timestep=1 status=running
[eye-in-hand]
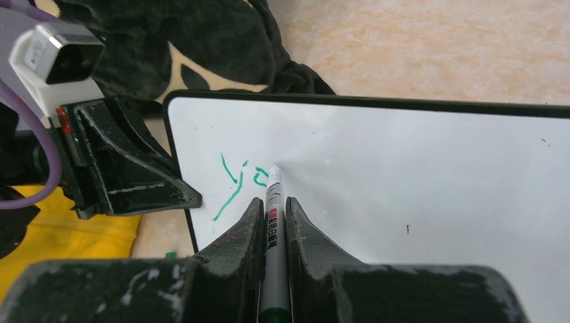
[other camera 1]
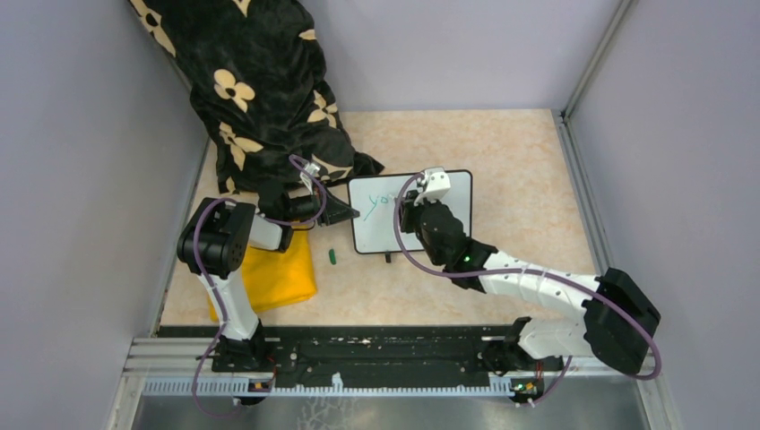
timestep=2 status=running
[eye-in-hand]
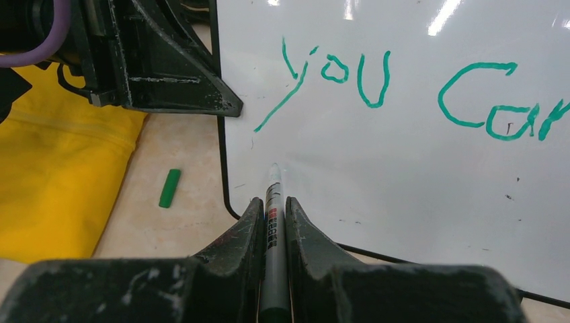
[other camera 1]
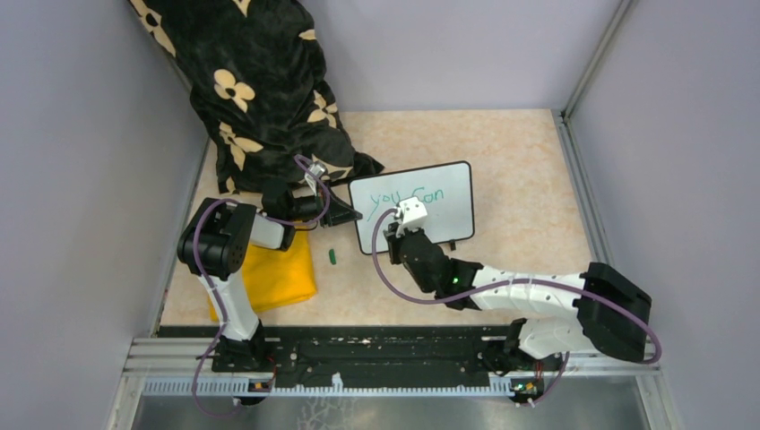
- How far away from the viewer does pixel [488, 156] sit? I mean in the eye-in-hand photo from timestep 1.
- Roughly 0.146 m from the viewpoint.
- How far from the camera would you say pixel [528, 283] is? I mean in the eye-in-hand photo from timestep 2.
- That's 0.209 m.
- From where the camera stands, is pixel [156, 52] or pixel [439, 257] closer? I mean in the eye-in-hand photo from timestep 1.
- Closer: pixel [439, 257]
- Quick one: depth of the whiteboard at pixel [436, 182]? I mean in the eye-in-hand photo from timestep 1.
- Roughly 0.164 m.
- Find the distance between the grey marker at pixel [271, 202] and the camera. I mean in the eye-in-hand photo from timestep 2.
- 0.150 m from the camera.
